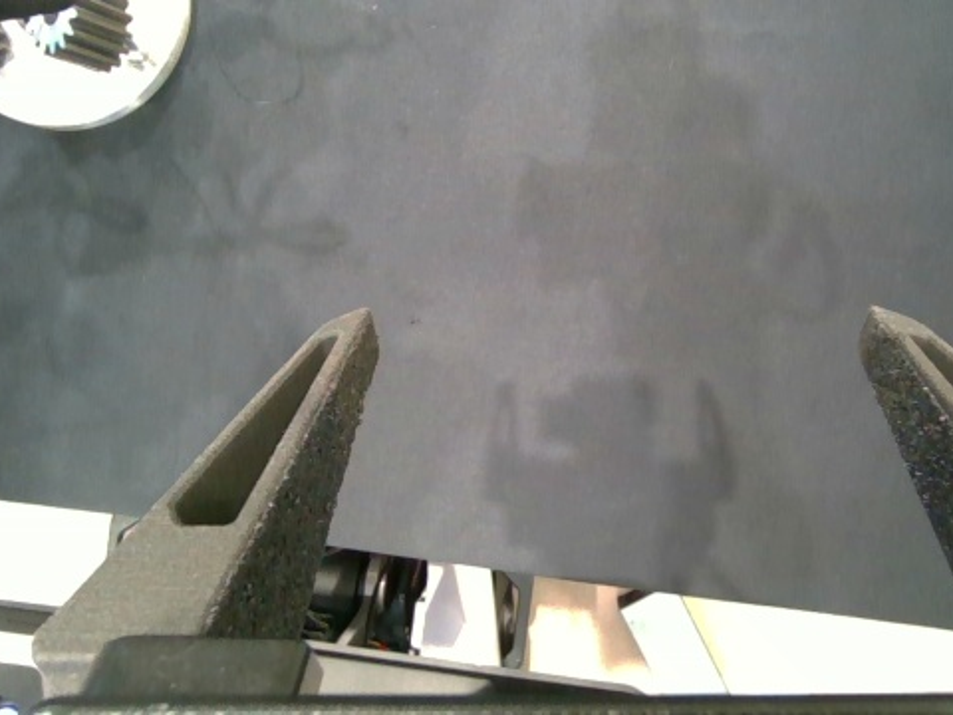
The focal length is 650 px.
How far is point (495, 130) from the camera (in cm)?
34.0
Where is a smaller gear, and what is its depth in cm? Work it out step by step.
Location: (80, 32)
Edge pixels: (32, 35), (130, 35)
Span in the image = 130 - 32 = 98 px
Real span: about 4.9 cm
Distance from the camera = focal length * real span / span in the image = 650 * 4.9 / 98 = 32.5 cm
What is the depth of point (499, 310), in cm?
34.0
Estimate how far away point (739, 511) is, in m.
0.334
